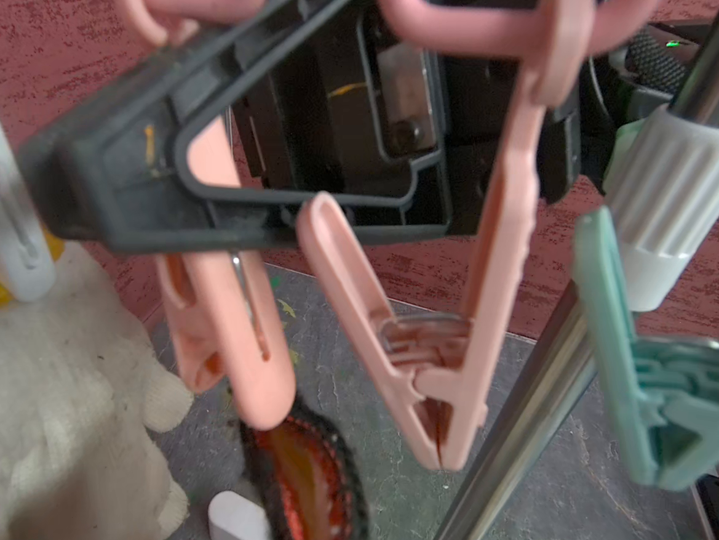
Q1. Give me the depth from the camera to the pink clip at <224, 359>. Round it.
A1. 7 centimetres

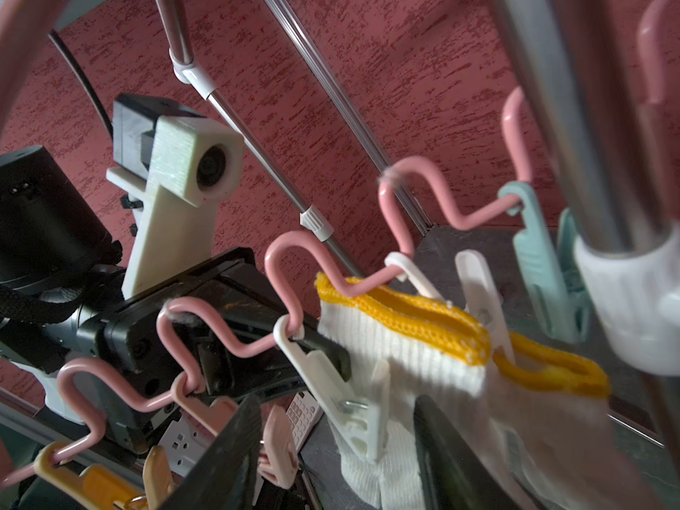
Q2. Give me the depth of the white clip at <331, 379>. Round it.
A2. 12 centimetres

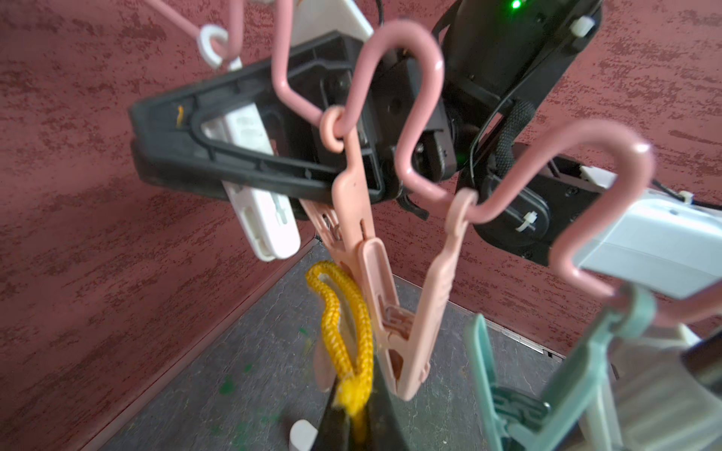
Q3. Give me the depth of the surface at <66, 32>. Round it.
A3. 22 centimetres

